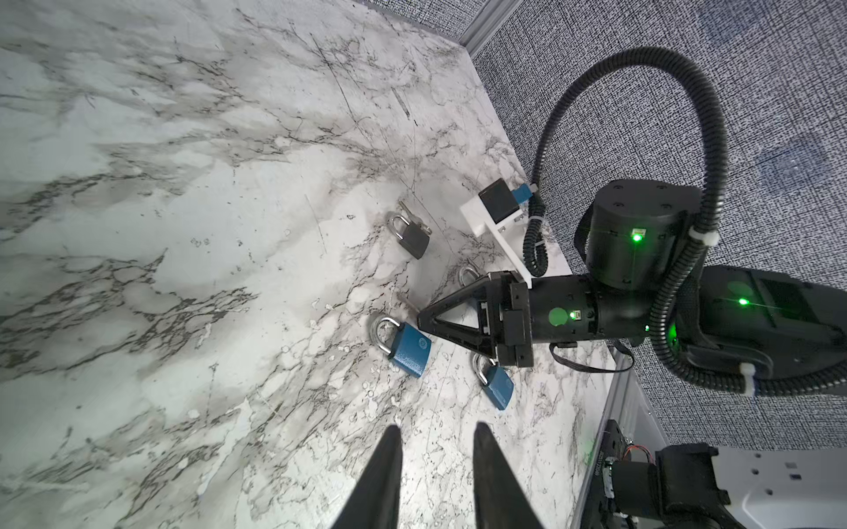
<question>remaining end effector advance to the small padlock near 407,351?
A) 0.22 metres
B) 0.07 metres
C) 0.10 metres
D) 0.15 metres</question>
<answer>D</answer>
<question>What's the horizontal offset of the small padlock near 407,351 from the tool tip in this view?
A) 0.02 metres left
B) 0.02 metres right</question>
<answer>A</answer>
